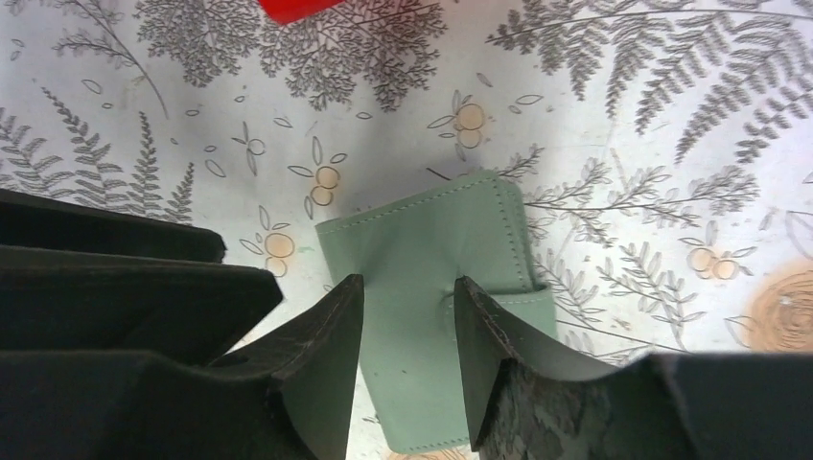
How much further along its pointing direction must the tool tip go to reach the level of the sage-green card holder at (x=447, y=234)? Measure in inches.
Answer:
0.6
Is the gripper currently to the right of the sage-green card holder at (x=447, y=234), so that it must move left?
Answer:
No.
